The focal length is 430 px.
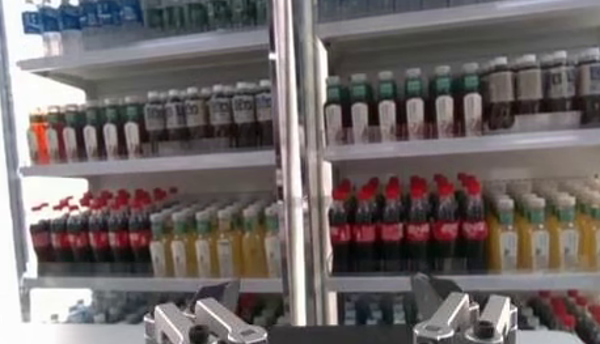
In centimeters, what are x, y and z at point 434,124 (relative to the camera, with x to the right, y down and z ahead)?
(36.1, -12.5, 114.1)

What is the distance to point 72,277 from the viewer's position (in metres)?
1.338

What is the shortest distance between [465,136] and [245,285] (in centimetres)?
72.0

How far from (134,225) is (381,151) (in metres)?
0.766

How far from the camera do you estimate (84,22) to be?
138.7 cm

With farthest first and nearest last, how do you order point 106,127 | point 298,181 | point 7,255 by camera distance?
point 7,255
point 106,127
point 298,181

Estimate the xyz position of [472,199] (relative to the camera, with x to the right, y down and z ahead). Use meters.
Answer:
(0.439, 0.070, 1.070)

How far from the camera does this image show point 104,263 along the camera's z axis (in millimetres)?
1342

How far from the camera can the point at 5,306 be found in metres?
2.148

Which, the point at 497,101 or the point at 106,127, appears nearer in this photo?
the point at 497,101

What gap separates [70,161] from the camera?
4.529ft

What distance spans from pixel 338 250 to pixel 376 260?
0.107 meters

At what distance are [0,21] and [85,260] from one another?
1.404 m

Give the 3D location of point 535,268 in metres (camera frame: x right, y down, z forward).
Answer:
(0.585, 0.241, 1.030)

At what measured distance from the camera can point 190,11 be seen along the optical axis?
1.310 m

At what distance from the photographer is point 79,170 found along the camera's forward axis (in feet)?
4.390

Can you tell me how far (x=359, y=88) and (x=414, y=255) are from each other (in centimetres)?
47.6

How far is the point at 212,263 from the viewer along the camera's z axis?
4.098ft

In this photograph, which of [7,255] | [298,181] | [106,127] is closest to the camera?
[298,181]

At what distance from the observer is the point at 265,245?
1.206 metres

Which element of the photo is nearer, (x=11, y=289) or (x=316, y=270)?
(x=316, y=270)

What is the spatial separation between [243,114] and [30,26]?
30.64 inches

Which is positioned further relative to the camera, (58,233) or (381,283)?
(58,233)
